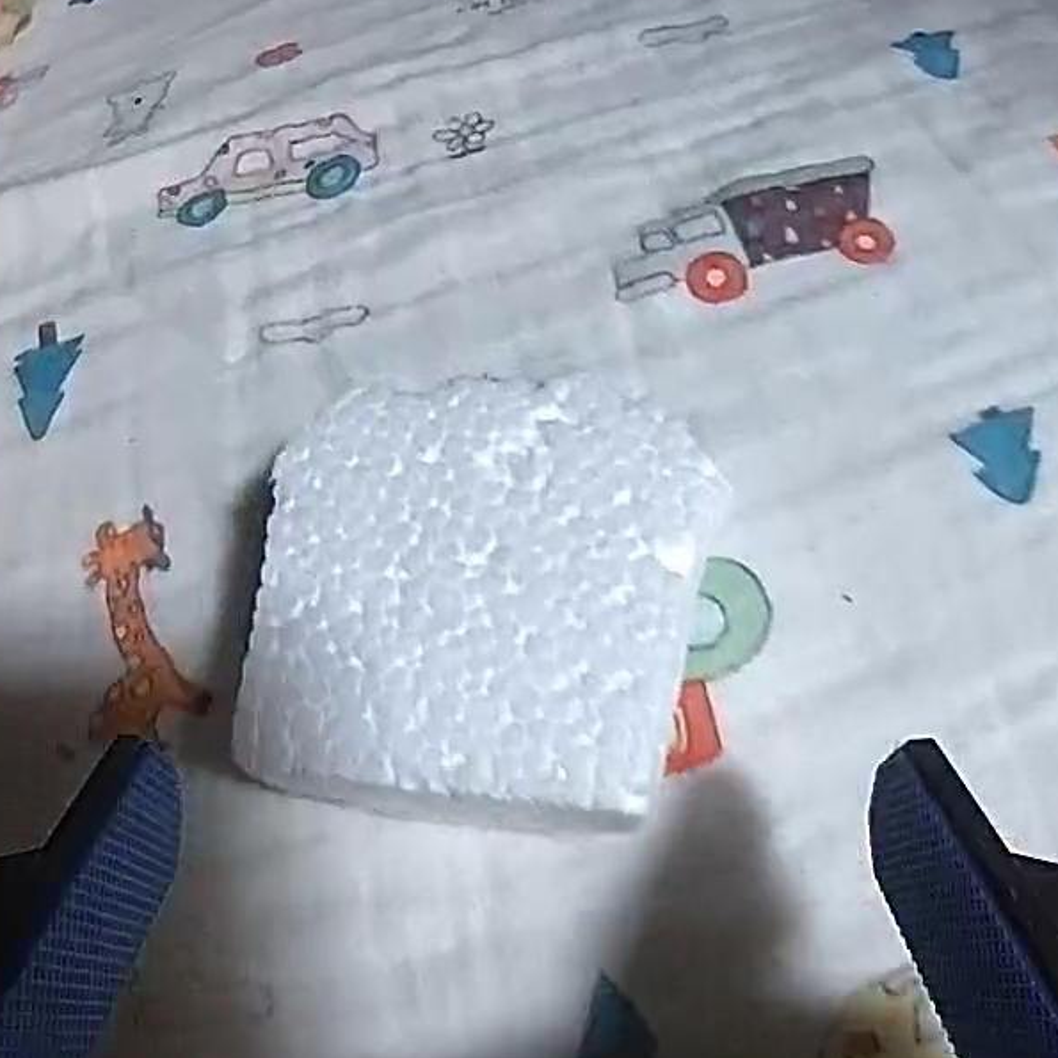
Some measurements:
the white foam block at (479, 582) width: 2.4 in
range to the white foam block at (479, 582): 5.7 in
